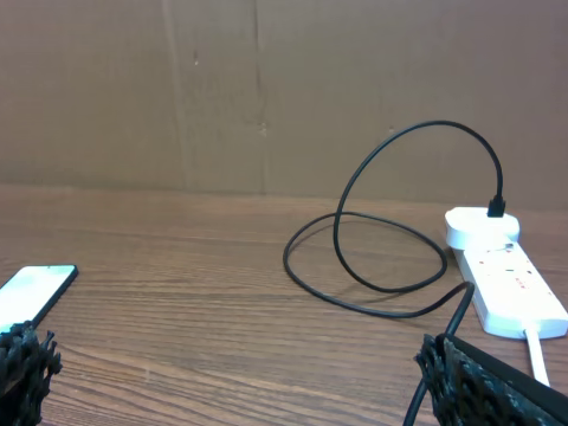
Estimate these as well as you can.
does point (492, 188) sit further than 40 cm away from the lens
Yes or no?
Yes.
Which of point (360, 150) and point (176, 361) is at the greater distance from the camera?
Point (360, 150).
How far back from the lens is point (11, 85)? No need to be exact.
About 68 cm.
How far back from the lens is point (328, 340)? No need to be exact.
About 35 cm.
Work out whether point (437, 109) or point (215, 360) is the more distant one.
Point (437, 109).
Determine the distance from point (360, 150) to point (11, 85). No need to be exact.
About 66 cm.
